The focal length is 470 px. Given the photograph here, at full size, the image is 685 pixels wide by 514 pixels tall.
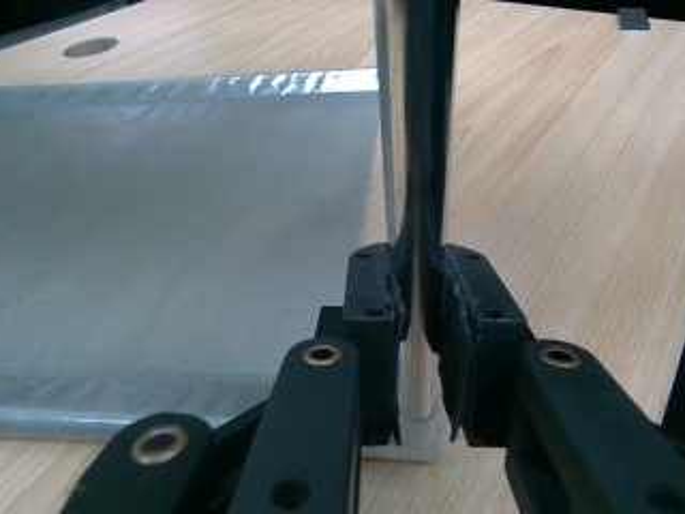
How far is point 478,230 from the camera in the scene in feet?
0.683

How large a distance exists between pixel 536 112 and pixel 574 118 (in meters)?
0.023

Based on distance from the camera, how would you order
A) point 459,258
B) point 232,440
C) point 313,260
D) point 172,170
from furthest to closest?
point 172,170
point 313,260
point 459,258
point 232,440

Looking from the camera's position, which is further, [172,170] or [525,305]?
[172,170]

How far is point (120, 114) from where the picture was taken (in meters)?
0.337

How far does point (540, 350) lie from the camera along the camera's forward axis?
7.2cm

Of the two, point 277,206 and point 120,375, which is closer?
point 120,375

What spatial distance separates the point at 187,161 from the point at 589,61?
11.22 inches

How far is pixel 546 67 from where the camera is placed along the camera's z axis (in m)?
0.322

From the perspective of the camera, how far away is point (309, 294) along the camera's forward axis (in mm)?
192

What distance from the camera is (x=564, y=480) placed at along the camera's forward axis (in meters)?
0.055

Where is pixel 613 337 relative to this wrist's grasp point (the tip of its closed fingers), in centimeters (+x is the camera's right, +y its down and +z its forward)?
(8.1, 2.7, 4.9)

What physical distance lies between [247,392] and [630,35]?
386 mm

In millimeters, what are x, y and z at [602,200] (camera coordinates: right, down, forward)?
(124, -27, 214)

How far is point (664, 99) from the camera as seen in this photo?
0.273 m

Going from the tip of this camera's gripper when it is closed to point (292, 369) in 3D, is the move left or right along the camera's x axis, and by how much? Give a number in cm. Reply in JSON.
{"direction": "left", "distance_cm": 2.4}

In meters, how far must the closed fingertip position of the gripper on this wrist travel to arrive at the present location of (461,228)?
0.109

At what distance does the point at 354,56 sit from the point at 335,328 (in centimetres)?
33.0

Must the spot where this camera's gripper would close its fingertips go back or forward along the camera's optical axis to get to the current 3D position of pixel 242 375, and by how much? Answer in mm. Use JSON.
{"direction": "forward", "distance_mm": 57}

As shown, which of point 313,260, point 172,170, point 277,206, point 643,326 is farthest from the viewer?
point 172,170

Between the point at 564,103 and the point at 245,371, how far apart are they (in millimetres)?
248

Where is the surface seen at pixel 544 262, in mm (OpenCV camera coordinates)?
(85, 2, 190)

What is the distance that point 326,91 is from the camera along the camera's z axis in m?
0.329

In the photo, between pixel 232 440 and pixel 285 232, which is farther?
pixel 285 232

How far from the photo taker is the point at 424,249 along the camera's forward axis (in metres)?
0.084

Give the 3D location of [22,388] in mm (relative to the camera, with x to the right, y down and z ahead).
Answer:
(-117, 48, 176)

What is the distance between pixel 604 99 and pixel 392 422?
0.283m
